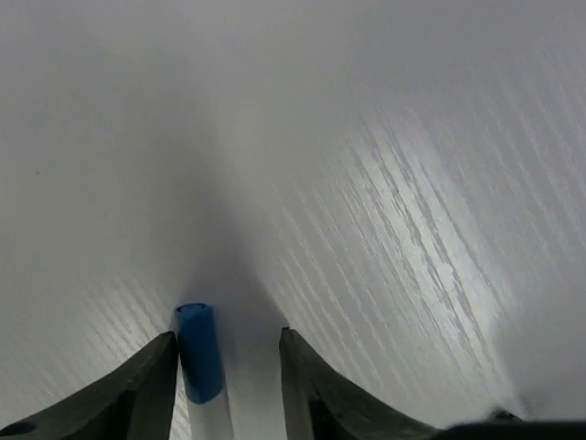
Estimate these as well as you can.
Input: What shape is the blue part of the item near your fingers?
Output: A small cylinder
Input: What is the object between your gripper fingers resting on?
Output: A pale, wood-grained surface
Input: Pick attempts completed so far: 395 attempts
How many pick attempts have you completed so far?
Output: I have completed 395 pick attempts so far.
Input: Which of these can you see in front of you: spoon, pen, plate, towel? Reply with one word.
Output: Pen
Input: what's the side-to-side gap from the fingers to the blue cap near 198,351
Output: left 0.009m
